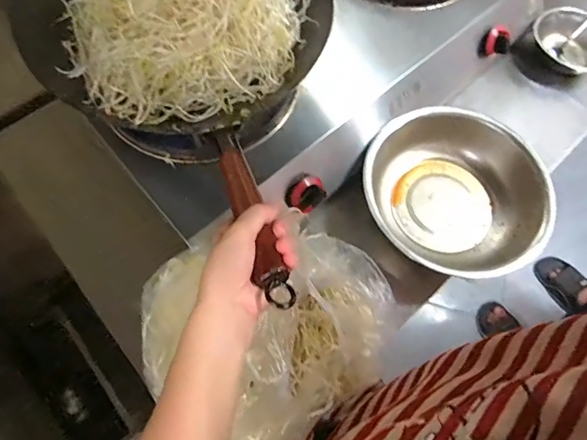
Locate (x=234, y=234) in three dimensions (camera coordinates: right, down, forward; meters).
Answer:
(-0.050, 0.011, 0.372)

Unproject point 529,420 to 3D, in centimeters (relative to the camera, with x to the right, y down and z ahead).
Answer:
(12.6, 10.5, 23.6)

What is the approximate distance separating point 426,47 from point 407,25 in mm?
101

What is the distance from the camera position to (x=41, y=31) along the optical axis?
0.537 m

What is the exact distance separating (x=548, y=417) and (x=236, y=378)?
0.712ft

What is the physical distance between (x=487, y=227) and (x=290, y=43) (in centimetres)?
42.9

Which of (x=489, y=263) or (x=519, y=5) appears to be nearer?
(x=489, y=263)

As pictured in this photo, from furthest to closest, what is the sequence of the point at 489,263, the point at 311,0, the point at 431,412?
1. the point at 489,263
2. the point at 311,0
3. the point at 431,412

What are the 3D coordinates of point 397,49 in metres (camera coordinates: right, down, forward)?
(0.368, -0.603, 1.447)

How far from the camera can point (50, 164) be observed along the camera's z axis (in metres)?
0.752

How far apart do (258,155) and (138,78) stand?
99.9 centimetres

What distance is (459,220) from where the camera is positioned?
27.78 inches

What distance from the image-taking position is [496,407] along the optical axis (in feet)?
0.814

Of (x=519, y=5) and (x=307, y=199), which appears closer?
(x=307, y=199)

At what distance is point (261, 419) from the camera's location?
54.7 cm

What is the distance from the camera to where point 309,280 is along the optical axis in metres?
0.510

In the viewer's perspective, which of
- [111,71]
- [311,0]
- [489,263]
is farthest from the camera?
[489,263]

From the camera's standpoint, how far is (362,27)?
1.445 m

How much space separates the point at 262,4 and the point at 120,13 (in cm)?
18.7

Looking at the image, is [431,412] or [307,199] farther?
[307,199]

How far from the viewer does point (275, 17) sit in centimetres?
57.3

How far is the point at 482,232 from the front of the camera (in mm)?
694

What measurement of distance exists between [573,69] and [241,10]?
64.1cm
